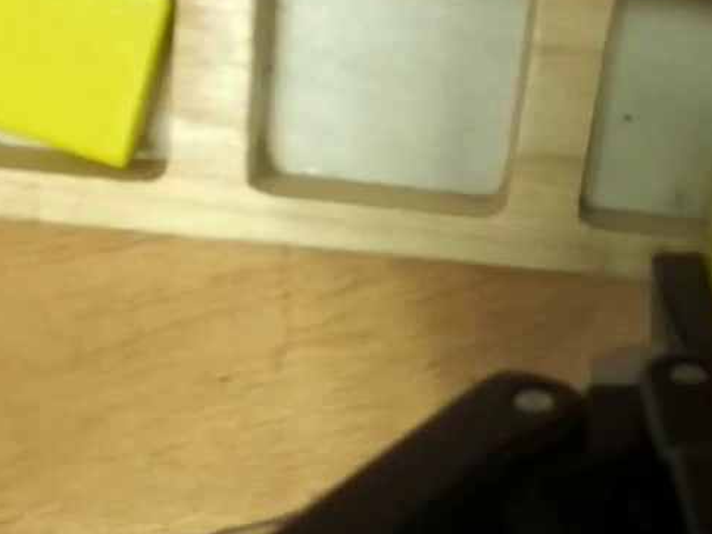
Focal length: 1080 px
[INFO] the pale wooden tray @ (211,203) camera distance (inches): 6.7
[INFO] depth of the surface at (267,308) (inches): 7.4
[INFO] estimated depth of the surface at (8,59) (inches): 6.4
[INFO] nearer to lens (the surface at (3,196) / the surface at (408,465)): surface at (408,465)
